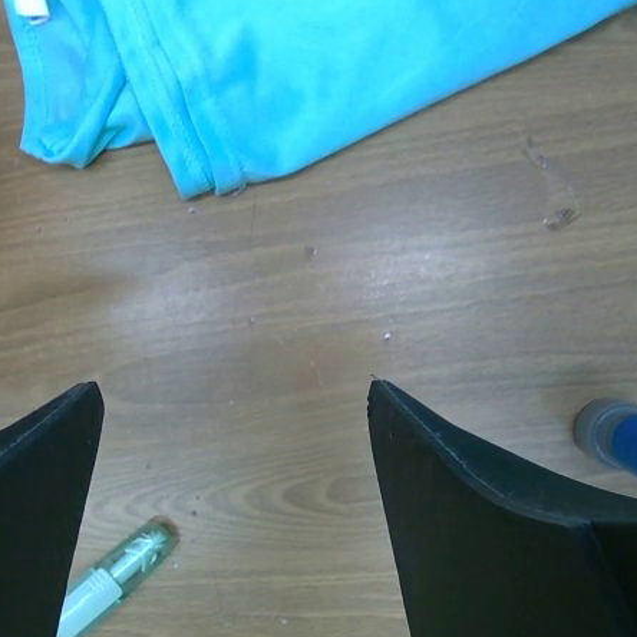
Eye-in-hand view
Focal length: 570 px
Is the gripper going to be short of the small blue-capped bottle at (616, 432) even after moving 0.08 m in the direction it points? No.
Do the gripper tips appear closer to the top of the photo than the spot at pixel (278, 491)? Yes.
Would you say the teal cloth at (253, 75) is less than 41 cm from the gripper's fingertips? Yes.
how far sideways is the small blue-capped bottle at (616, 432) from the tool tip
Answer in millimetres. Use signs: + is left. -163
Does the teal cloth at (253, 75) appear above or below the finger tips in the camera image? Above.
